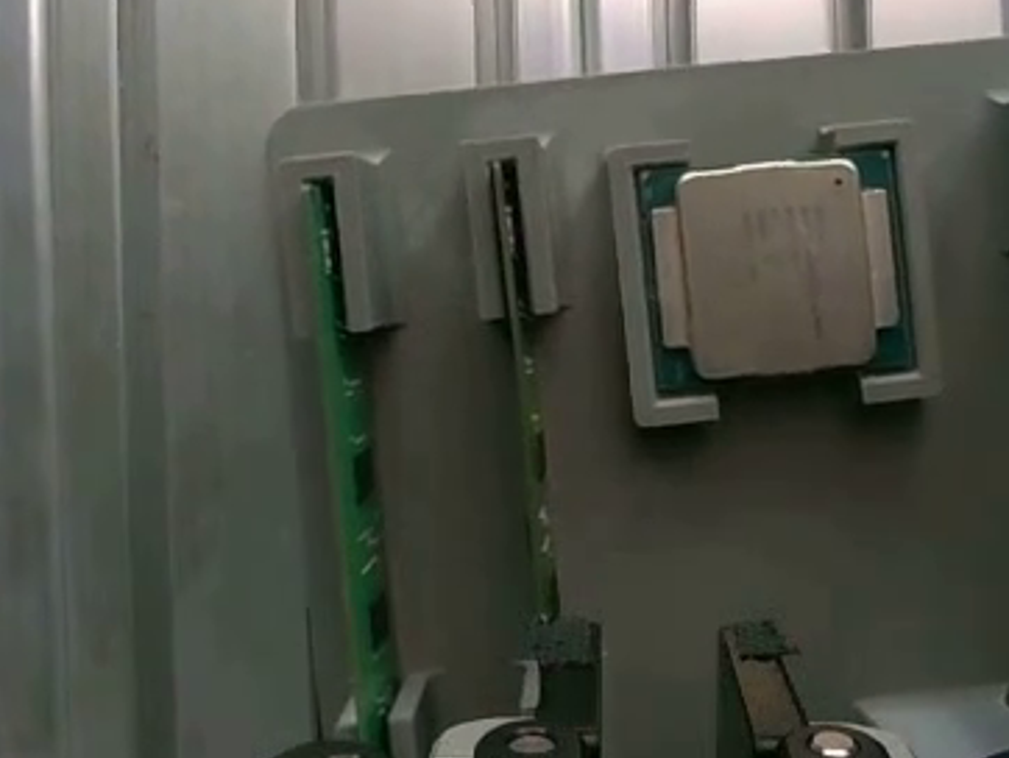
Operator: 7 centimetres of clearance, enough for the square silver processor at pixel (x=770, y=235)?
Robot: yes
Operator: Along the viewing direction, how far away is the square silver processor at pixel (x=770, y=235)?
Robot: ~8.8 inches
